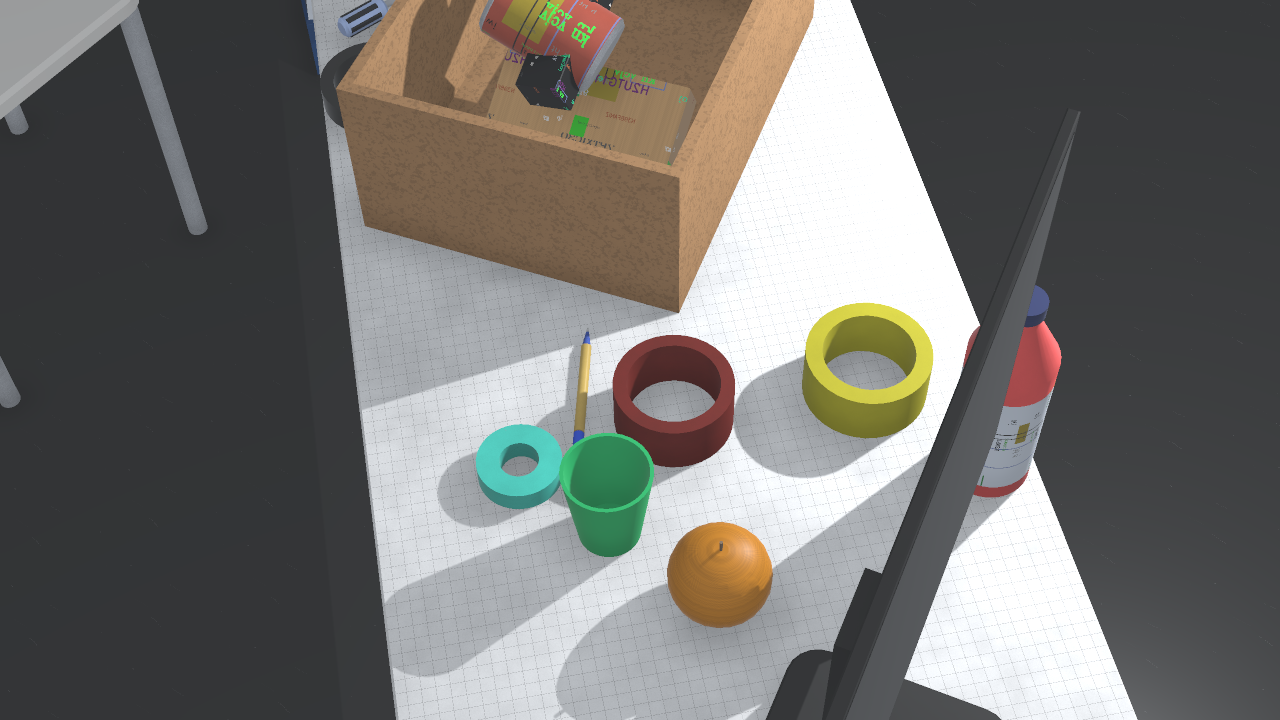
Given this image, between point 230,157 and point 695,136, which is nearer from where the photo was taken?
point 695,136

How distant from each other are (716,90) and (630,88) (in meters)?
0.157

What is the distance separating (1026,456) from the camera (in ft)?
4.417

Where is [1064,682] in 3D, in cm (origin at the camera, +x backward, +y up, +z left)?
(-128.2, -23.8, -31.4)

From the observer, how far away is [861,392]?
1385mm

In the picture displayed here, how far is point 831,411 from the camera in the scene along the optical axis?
1405 millimetres

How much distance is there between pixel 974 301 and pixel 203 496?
1.109 m

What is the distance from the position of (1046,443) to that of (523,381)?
1.099m

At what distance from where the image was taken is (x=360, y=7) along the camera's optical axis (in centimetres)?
171.0

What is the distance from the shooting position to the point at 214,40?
2.844m

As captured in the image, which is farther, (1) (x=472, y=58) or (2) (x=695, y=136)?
(1) (x=472, y=58)

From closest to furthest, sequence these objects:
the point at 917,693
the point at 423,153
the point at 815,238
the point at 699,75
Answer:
the point at 917,693 < the point at 423,153 < the point at 815,238 < the point at 699,75

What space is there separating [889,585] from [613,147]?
31.65 inches

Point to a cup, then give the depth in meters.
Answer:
(607, 485), 1.361 meters

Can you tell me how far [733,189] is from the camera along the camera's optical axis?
5.176 feet

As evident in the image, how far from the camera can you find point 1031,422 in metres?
1.304

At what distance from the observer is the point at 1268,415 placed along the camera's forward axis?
2363 mm

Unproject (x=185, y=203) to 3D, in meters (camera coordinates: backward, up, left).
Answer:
(-2.532, 0.228, 0.663)
